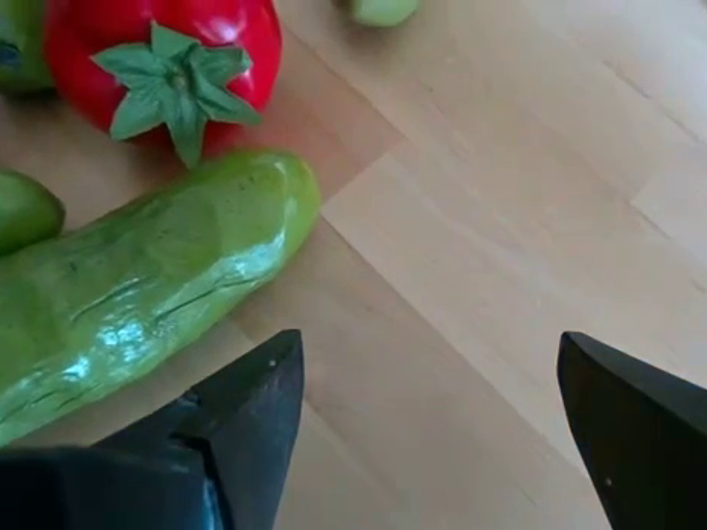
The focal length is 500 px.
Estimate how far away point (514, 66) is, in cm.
21.5
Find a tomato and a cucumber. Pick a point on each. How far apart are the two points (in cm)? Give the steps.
Tomato: pixel (163, 63), depth ≈ 14.0 cm
Cucumber: pixel (55, 322), depth ≈ 12.5 cm
Gap in the image plane ≈ 7.5 cm
Depth gap = 14.0 - 12.5 = 1.5 cm
Total distance = √(gap in the image plane² + depth gap²) = √(7.5² + 1.5²) = 7.6 cm
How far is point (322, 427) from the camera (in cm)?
15.8
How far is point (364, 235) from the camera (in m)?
0.18
